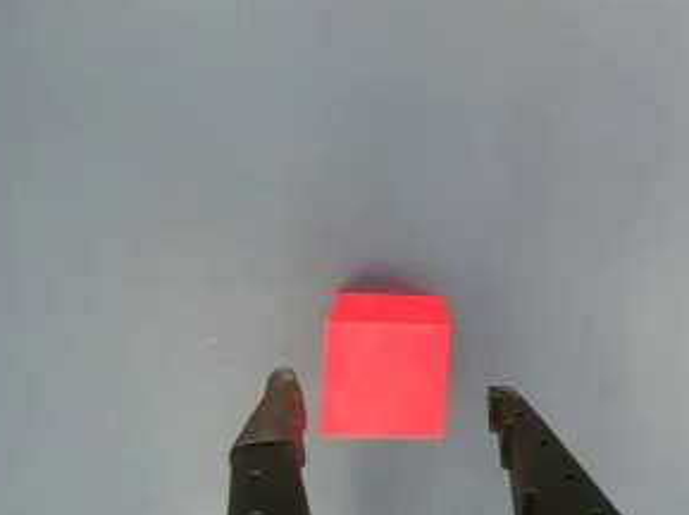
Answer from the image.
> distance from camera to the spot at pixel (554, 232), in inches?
6 in.
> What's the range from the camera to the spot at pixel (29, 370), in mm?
182 mm.
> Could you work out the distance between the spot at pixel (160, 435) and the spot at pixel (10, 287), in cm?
6 cm.
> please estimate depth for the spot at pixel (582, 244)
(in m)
0.16 m.
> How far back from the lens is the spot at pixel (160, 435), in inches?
7 in.
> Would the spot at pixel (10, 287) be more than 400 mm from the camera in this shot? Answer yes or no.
No.
